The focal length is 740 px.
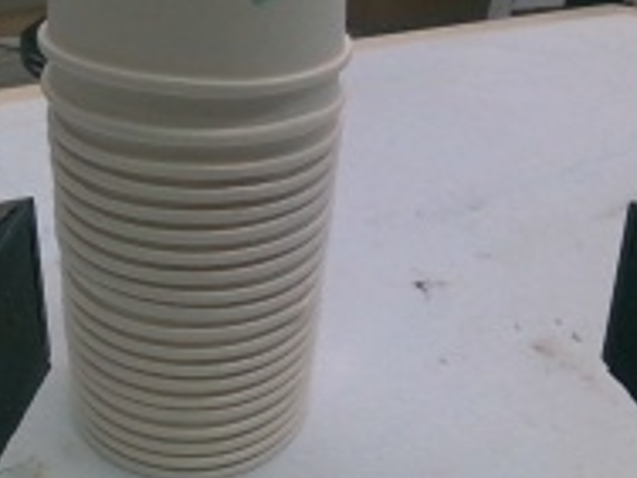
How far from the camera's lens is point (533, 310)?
0.29m

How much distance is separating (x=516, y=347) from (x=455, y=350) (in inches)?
0.89

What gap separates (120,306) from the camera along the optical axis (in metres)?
0.17

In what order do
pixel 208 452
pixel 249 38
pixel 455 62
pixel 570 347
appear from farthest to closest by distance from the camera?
pixel 455 62, pixel 570 347, pixel 208 452, pixel 249 38

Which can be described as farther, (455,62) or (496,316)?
(455,62)

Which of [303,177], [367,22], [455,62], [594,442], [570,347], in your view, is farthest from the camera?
[367,22]

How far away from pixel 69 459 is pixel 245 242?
0.290 feet

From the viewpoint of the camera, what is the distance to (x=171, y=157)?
0.15 meters

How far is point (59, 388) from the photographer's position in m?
0.22

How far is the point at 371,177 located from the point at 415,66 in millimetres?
182

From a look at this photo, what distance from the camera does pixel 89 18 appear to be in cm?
14.3

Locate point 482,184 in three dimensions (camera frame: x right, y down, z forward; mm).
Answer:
(81, -27, 372)

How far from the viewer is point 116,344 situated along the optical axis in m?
0.18

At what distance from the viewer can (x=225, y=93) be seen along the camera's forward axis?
0.15 m

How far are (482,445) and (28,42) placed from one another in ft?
3.77

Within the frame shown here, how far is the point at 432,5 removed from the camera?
2730 millimetres

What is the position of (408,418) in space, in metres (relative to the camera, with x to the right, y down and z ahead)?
(0.027, 0.055, 0.230)

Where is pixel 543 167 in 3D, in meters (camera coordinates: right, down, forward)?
(0.117, -0.037, 0.396)

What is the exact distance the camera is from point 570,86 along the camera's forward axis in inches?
20.33

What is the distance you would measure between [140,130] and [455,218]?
0.710 ft

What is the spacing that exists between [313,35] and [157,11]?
3.3 centimetres

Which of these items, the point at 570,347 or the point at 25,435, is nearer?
the point at 25,435
